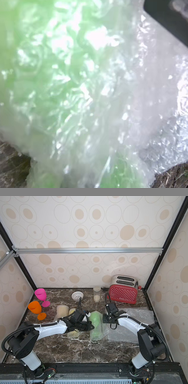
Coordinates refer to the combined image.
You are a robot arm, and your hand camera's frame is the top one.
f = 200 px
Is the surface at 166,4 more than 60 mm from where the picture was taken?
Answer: yes
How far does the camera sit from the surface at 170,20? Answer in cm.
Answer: It's 10.9 cm away.
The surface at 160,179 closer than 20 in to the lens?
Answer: yes
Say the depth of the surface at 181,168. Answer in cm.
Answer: Roughly 34.3 cm.
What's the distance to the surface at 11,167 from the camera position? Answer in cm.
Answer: The camera is 14.4 cm from the surface at 11,167.
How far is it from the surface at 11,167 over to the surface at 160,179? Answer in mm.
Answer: approx 218 mm
